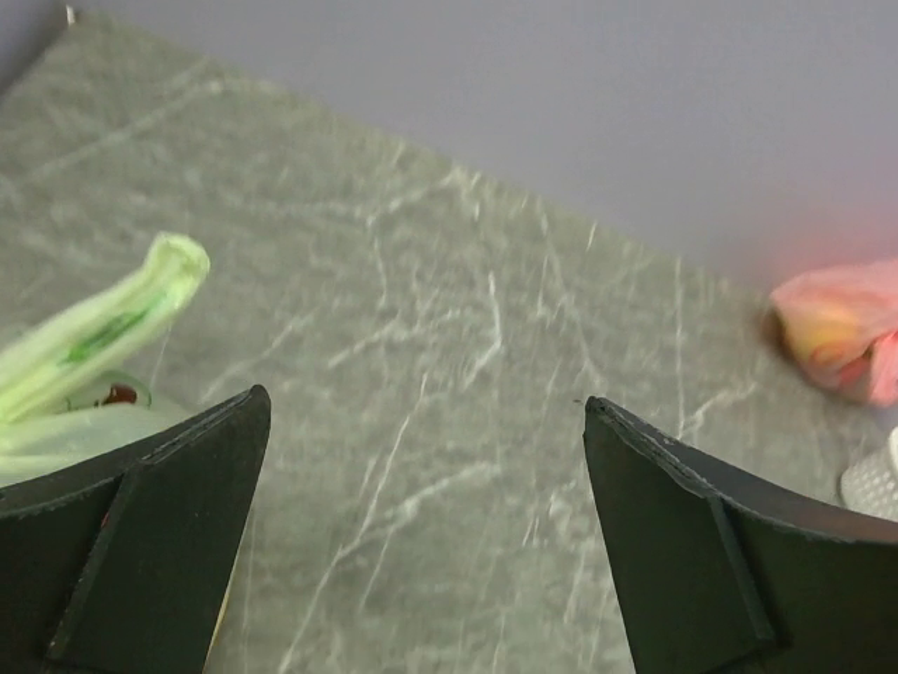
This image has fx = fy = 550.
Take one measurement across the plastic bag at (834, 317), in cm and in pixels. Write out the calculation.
Actual size ≈ 17.0 cm
Edges: (834, 267), (834, 389)
Apparent size = 389 − 267 = 122 px
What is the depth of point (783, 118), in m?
0.623
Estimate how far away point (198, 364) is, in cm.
40.2
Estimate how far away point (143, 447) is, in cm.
10.1
